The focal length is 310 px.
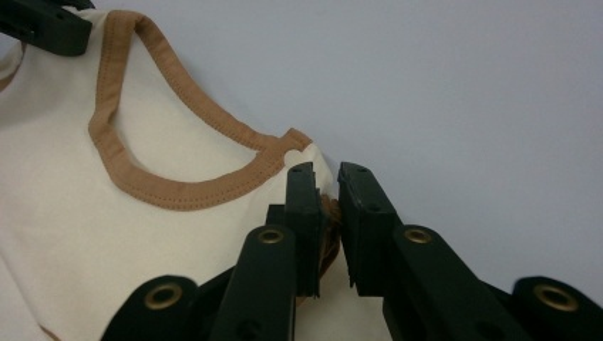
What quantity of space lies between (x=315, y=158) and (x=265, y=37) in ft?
0.38

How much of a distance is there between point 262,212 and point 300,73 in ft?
0.33

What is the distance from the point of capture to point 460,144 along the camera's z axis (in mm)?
155

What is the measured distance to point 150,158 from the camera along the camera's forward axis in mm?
152

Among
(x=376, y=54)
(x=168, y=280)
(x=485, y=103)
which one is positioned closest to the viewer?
(x=168, y=280)

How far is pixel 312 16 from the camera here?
0.22 metres

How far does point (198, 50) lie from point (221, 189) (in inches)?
4.68

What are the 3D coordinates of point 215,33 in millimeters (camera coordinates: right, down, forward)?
(-59, -95, 213)

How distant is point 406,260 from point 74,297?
10.4 cm

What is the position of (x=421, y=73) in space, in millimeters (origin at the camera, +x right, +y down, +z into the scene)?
(72, -58, 183)

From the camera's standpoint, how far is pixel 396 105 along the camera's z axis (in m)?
0.17

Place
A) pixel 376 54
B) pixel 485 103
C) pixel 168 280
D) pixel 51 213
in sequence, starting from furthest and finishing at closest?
1. pixel 376 54
2. pixel 485 103
3. pixel 51 213
4. pixel 168 280

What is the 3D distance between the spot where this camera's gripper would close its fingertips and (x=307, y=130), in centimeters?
5.9

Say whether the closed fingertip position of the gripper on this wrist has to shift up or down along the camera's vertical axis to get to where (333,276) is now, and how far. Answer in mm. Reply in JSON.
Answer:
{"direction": "down", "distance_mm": 29}

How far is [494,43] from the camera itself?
195 mm

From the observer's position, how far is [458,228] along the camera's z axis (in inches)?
5.21

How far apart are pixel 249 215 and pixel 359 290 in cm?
5.8

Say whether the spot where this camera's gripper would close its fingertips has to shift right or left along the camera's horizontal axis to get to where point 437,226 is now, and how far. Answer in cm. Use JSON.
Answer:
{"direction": "right", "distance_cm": 5.0}

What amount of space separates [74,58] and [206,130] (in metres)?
0.08

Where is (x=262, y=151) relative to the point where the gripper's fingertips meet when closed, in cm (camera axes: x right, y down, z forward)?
(-2.7, -1.6, 3.6)

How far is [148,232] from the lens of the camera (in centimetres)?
12.0

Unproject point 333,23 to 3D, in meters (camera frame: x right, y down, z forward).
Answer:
(0.022, -0.102, 0.213)

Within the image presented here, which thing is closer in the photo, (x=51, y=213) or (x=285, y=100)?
(x=51, y=213)

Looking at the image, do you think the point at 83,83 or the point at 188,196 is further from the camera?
the point at 83,83

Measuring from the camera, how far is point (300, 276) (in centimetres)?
7.8

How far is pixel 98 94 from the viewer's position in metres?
0.17

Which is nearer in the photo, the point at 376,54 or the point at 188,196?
the point at 188,196
